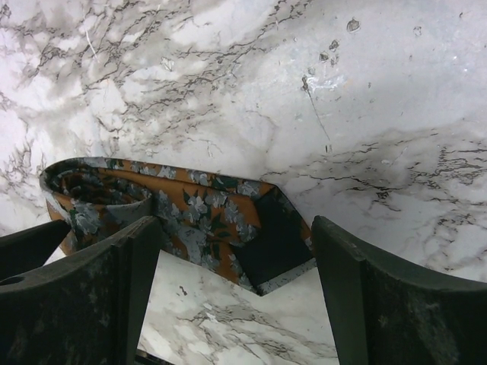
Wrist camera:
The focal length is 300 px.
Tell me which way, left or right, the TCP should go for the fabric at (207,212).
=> left
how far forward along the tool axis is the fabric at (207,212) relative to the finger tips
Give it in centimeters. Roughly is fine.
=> 3
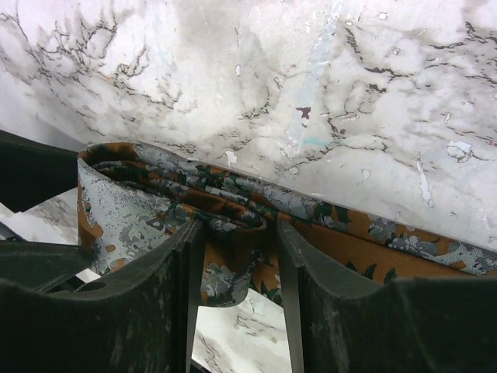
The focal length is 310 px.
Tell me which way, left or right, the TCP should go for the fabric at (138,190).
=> left
